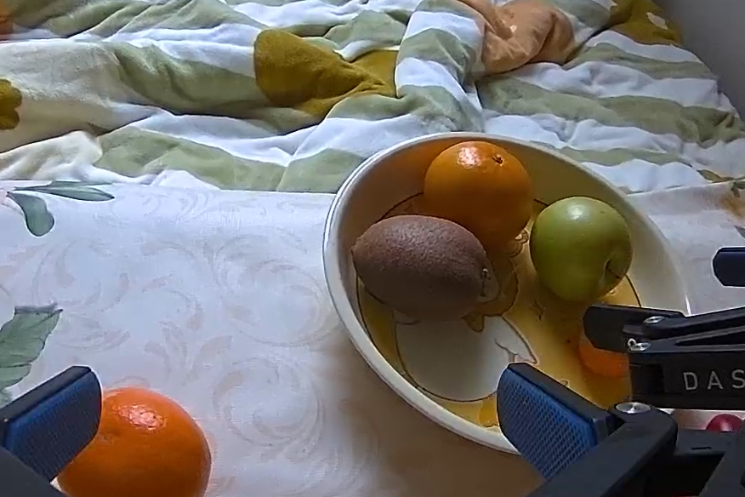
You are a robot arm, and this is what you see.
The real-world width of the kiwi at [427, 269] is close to 6 cm.
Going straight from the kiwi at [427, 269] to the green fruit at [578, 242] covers 8 cm.
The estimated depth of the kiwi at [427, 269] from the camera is 27 cm.
